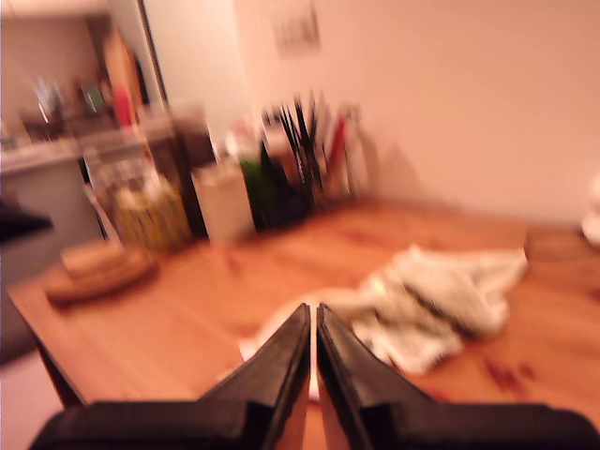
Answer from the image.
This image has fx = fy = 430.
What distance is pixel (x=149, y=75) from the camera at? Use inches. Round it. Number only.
98
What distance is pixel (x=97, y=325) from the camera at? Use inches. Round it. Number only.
26
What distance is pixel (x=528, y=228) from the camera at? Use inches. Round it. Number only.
30
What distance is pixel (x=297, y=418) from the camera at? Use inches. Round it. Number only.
4
